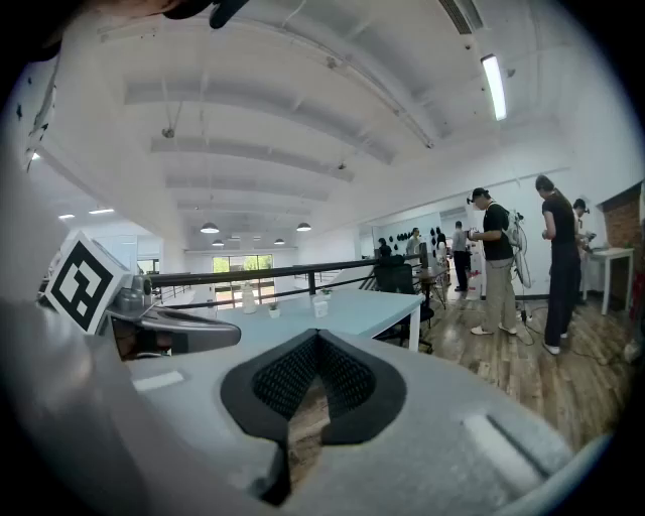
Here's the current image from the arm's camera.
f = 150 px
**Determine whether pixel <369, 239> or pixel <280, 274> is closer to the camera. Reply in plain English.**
Pixel <280, 274> is in front.

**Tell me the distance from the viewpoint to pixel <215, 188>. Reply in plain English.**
It's 377 centimeters away.

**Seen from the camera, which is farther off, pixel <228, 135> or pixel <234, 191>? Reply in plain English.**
Pixel <234, 191> is further.

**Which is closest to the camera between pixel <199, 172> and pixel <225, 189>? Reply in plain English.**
pixel <199, 172>

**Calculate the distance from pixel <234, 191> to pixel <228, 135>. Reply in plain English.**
I get 202 centimeters.

